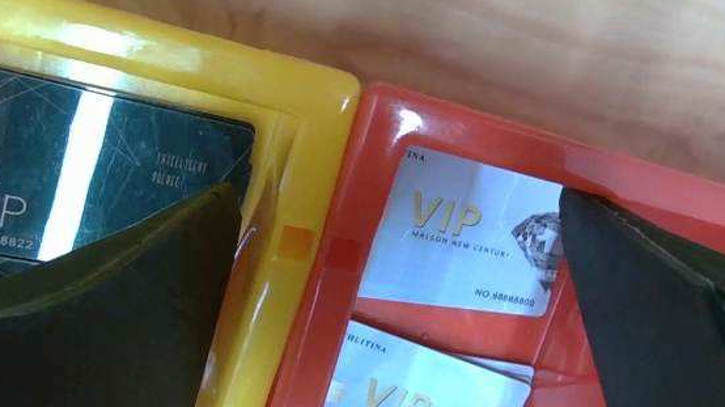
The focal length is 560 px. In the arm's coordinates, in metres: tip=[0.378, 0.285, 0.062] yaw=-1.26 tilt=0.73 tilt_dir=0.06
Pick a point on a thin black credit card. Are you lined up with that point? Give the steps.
Thin black credit card: pixel (64, 160)
Where the gripper would land, going straight down: (359, 162)
Offset right in the picture ≈ -0.084 m
Offset up in the picture ≈ 0.009 m
Picture right, in the arm's axes = (cos(yaw), sin(yaw)) = (cos(-1.26), sin(-1.26)) = (0.306, -0.952)
Picture up, in the arm's axes = (-sin(yaw), cos(yaw)) = (0.952, 0.306)
Move = offset right × picture right + offset up × picture up = -0.084 × (0.306, -0.952) + 0.009 × (0.952, 0.306) = (-0.017, 0.083) m
New position = tip + move = (0.378, 0.285) + (-0.017, 0.083) = (0.361, 0.368) m
Length of the move = √((-0.017)² + 0.083²) = 0.085 m
Lined up (within 0.02 m)? 0.085 ≥ 0.02, so no
